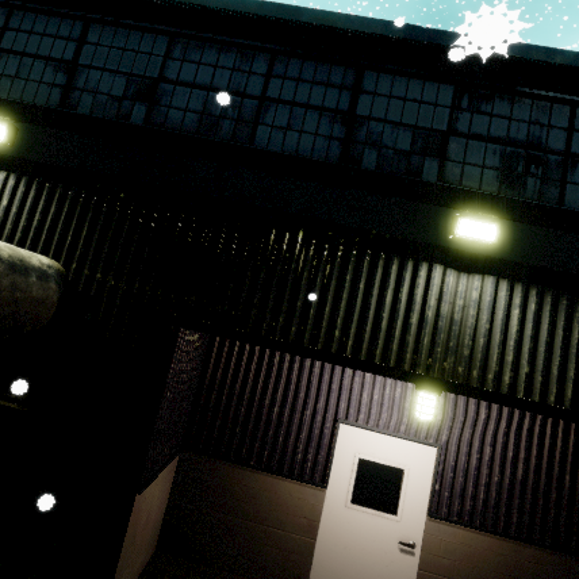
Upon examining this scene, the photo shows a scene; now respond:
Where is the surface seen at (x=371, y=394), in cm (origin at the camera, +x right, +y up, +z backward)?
(126, -161, -700)

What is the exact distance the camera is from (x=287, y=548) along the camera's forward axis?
6.74 metres

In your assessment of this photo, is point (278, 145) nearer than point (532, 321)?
No

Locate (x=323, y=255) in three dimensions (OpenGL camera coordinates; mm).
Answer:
(403, 433, -5209)

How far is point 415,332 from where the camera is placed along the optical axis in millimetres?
5114

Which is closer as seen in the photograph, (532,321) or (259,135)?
(532,321)

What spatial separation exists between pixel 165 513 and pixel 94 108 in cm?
604

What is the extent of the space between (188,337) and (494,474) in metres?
5.00

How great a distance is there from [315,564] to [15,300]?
18.6 feet

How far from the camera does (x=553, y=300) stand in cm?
516

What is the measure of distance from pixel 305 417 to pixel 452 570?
2.95 m

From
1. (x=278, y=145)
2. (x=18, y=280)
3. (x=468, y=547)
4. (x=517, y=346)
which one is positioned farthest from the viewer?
(x=468, y=547)

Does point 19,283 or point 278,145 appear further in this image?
point 278,145

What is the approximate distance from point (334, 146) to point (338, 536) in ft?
18.6

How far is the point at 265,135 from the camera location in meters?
5.53

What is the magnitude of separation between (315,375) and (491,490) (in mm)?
3039

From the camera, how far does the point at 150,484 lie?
5466 millimetres

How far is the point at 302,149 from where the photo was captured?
18.1ft

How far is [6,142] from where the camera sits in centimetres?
524

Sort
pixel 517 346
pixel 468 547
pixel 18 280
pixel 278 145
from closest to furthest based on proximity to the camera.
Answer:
pixel 18 280 < pixel 517 346 < pixel 278 145 < pixel 468 547

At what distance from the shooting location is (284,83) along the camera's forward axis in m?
5.61

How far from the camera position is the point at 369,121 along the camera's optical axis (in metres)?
5.56

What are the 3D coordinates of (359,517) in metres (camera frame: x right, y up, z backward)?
(1.02, -3.38, -6.83)
